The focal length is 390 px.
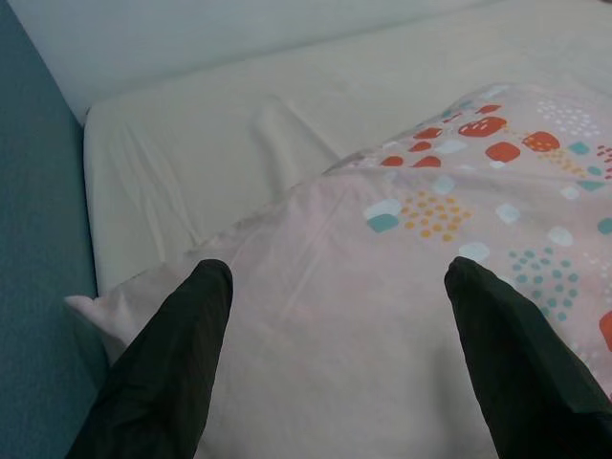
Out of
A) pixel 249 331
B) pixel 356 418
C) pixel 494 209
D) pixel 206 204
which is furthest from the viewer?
pixel 206 204

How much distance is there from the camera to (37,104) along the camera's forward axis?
559 mm

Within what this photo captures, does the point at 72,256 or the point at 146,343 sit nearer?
the point at 146,343

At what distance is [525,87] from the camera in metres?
0.455

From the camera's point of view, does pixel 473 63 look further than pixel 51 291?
Yes

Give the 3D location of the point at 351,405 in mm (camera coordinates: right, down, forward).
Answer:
(26, 103, 231)

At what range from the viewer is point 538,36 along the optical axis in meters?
0.873

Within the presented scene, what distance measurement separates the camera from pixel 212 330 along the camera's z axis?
0.088m

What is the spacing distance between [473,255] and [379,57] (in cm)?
66.0

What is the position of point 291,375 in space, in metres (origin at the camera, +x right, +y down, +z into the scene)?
(-0.010, 0.090, 0.246)

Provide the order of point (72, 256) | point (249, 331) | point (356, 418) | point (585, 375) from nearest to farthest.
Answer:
point (585, 375) < point (356, 418) < point (249, 331) < point (72, 256)

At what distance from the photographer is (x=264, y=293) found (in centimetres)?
28.3

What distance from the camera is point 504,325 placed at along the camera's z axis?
0.251 feet

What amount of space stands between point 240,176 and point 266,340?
398 millimetres

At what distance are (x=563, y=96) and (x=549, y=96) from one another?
0.021m

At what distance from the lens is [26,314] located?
12.27 inches

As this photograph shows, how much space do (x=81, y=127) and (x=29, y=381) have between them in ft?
2.104

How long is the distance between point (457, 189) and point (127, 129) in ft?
2.048

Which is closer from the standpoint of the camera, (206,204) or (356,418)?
(356,418)

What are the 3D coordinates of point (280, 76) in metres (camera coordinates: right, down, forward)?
(-0.055, -0.324, 0.808)

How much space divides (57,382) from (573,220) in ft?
1.462

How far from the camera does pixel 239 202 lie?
0.580m

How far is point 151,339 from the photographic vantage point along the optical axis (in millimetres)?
70
